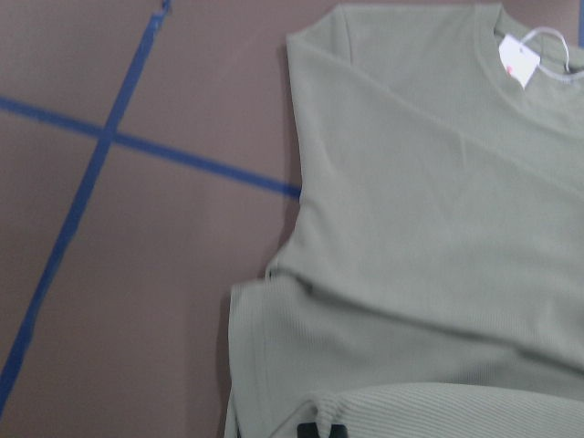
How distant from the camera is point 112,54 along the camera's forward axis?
35.5cm

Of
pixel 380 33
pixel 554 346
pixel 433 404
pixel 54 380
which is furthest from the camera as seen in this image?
pixel 380 33

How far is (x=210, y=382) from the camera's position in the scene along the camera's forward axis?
0.284 metres

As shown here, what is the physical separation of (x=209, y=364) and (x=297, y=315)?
6.9 centimetres

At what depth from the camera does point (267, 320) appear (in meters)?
0.299

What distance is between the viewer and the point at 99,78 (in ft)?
1.132

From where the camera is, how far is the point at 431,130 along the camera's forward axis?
1.261 feet

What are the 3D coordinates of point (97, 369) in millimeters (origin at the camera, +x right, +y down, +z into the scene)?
(-127, 96, 276)

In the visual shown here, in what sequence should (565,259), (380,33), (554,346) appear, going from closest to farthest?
(554,346) → (565,259) → (380,33)

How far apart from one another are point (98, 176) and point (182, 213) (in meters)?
0.069

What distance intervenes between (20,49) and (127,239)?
0.611ft

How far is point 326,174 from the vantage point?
351 mm

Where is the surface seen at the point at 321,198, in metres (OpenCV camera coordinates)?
(0.023, -0.018, 0.340)

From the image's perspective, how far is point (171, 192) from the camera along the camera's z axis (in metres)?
0.323

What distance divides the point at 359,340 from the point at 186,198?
16.6 centimetres

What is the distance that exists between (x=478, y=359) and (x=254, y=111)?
265mm

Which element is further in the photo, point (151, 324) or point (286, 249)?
point (286, 249)

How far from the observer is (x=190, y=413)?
277 millimetres

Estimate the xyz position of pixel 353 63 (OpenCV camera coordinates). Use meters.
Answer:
(0.057, -0.147, 0.394)

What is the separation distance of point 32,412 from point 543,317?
1.232 ft

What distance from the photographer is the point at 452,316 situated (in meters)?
0.327

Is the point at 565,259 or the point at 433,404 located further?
the point at 565,259
